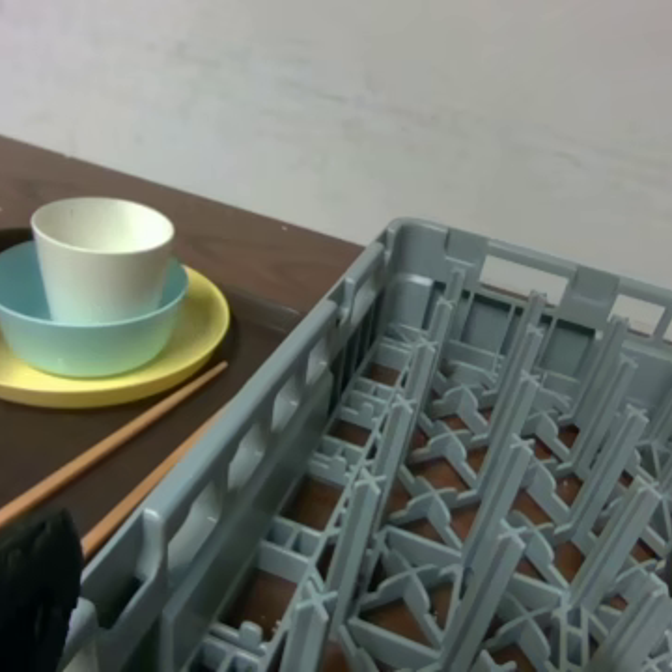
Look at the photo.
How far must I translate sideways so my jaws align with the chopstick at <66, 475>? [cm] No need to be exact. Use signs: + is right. -15
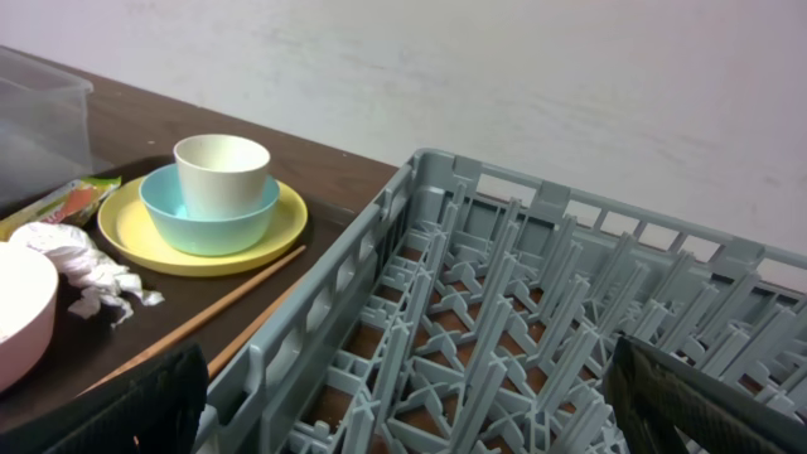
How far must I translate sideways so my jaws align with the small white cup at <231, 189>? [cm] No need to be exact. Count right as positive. -14
